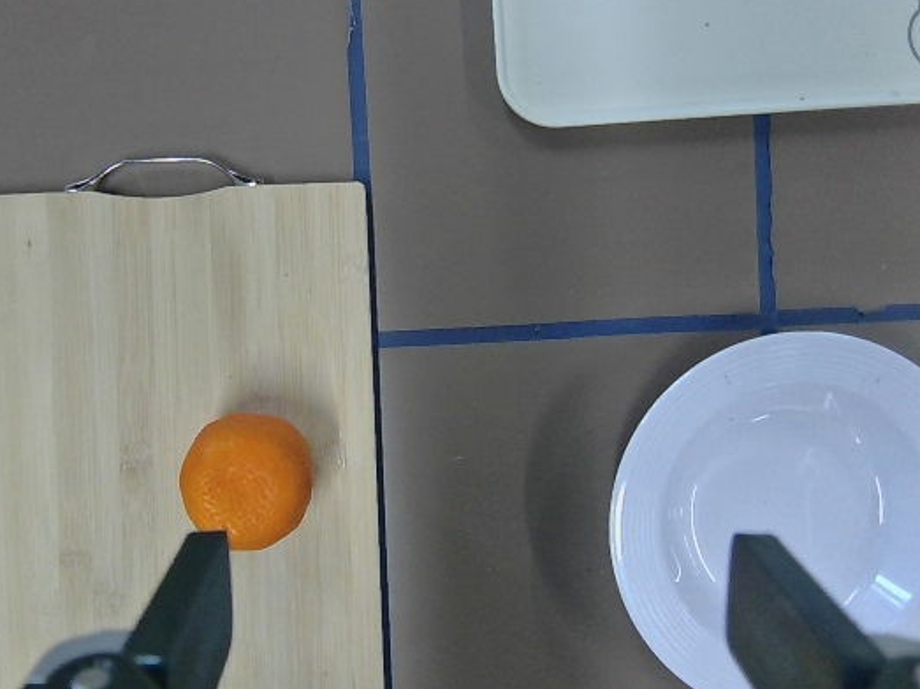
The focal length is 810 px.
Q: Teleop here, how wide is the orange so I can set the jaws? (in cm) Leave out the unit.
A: 6.9
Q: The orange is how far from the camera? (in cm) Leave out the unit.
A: 42.3
